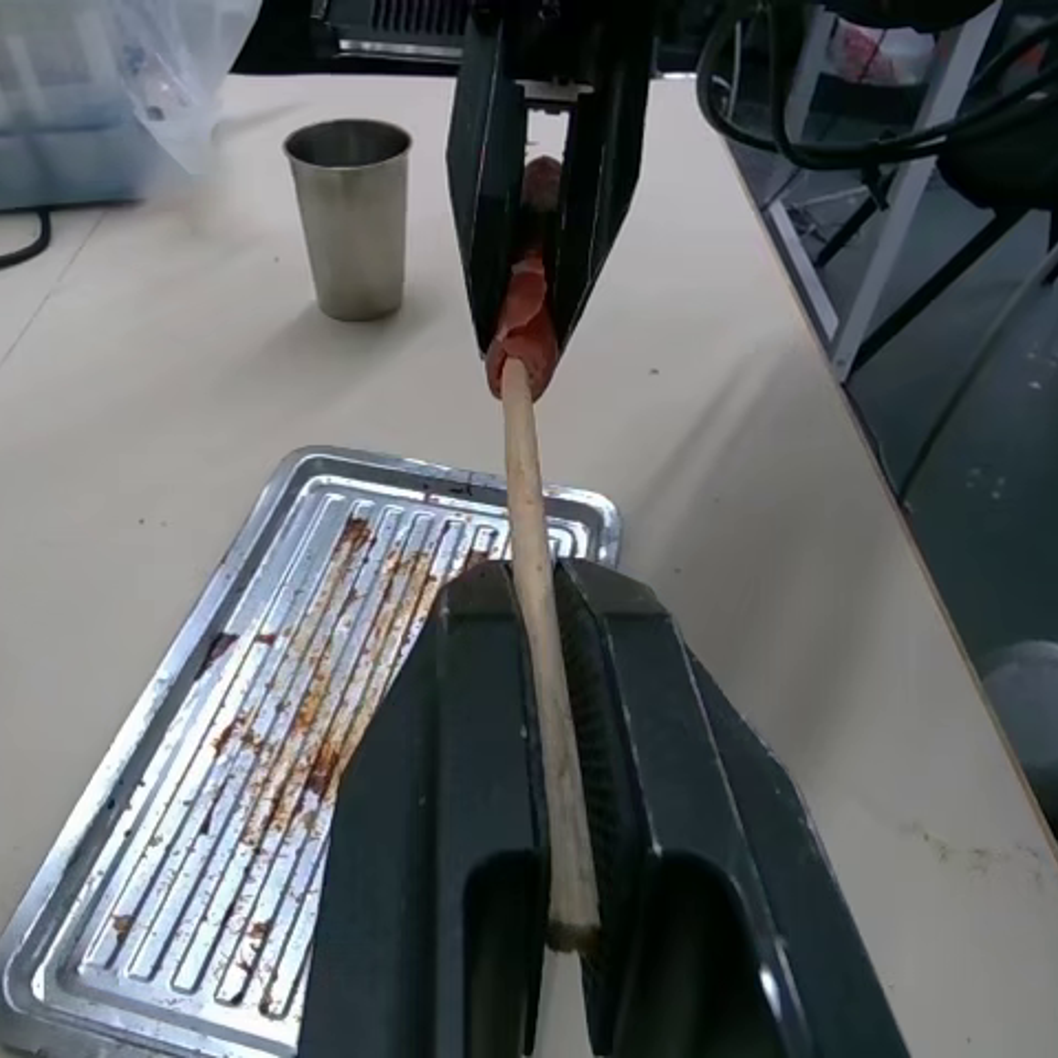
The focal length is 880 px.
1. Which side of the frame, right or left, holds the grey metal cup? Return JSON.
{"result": "left"}
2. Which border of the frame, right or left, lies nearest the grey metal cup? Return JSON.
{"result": "left"}
